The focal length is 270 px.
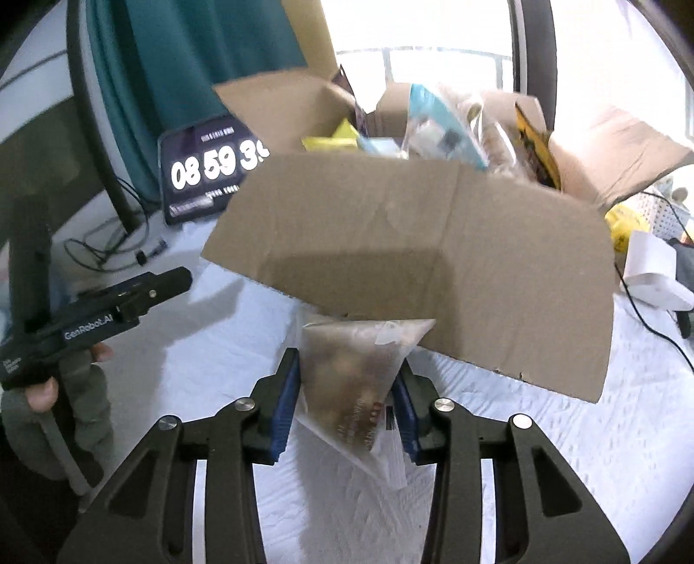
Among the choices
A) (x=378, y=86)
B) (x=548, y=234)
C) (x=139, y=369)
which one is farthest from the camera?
(x=378, y=86)

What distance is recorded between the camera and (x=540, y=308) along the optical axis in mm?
103

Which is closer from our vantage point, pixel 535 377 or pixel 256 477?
pixel 535 377

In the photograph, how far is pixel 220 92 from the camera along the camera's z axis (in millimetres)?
196

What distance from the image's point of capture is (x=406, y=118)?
1.082ft

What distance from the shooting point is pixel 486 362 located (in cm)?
10.4

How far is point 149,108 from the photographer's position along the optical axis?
13.92 inches

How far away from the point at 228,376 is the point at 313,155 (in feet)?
0.64

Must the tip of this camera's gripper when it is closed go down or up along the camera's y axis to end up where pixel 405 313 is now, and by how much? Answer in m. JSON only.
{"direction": "up", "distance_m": 0.022}

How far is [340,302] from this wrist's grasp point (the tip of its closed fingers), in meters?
0.03

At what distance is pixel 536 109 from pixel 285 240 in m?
0.41

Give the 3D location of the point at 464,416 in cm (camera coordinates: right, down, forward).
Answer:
(3.6, 4.0, 6.7)

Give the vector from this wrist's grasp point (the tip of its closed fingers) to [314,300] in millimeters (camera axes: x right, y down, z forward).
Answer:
(-17, -28, 10)

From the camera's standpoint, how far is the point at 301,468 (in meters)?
0.15

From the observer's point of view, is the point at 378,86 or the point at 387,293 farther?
the point at 378,86

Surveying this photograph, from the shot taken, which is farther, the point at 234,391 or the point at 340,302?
the point at 234,391

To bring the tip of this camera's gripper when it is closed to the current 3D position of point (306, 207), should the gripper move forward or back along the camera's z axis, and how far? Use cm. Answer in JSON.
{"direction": "forward", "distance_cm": 3.5}

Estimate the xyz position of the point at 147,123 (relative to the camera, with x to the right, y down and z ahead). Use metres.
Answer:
(-0.422, -0.343, 0.378)

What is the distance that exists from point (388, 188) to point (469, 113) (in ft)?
0.41

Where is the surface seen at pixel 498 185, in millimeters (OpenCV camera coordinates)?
(92, -58, 132)

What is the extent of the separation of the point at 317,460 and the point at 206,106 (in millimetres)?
524

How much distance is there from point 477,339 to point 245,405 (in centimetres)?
9.9

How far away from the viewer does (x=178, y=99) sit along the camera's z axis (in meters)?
0.34

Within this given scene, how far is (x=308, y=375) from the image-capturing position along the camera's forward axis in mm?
105

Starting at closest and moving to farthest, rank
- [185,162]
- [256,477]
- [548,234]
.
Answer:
[548,234] < [256,477] < [185,162]

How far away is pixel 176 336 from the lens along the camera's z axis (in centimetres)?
24.1
